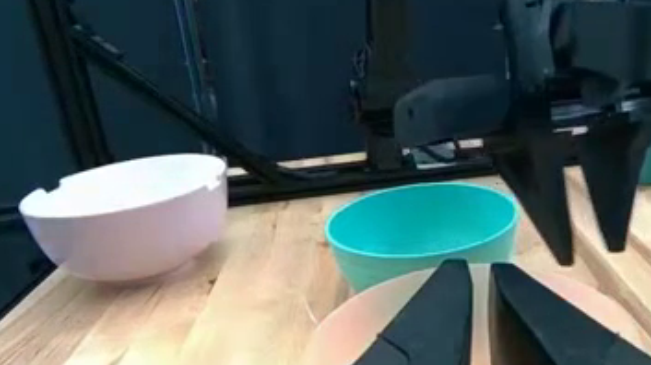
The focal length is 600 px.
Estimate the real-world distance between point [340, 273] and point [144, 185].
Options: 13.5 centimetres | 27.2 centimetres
27.2 centimetres
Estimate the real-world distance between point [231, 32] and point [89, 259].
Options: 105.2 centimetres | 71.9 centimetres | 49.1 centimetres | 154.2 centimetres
105.2 centimetres
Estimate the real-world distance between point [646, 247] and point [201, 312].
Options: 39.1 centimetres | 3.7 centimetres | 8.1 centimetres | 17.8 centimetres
39.1 centimetres
